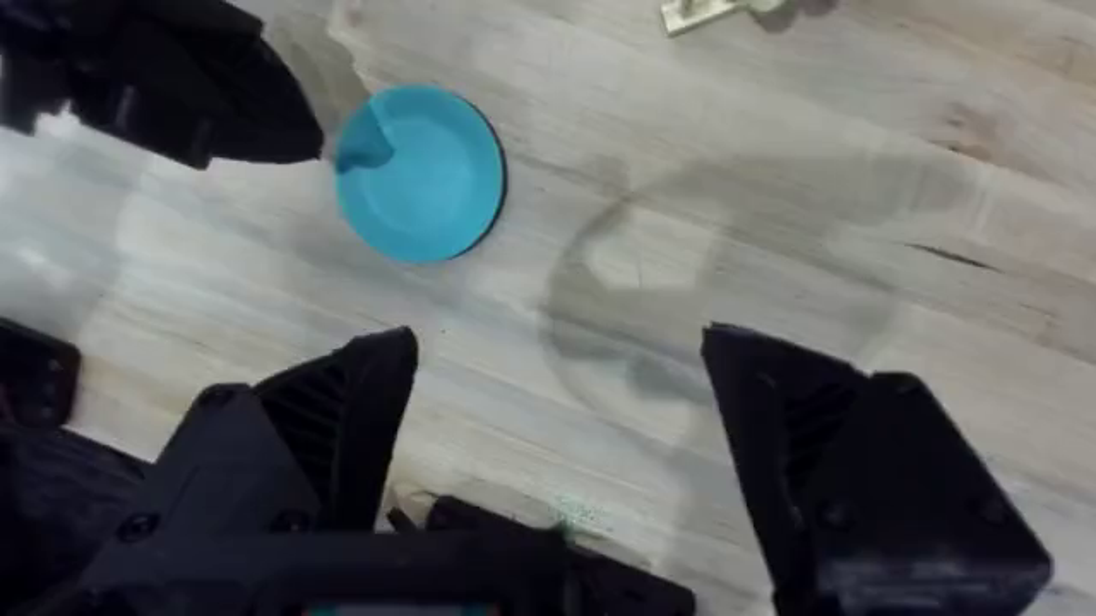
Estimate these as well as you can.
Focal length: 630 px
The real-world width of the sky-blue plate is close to 114 mm.
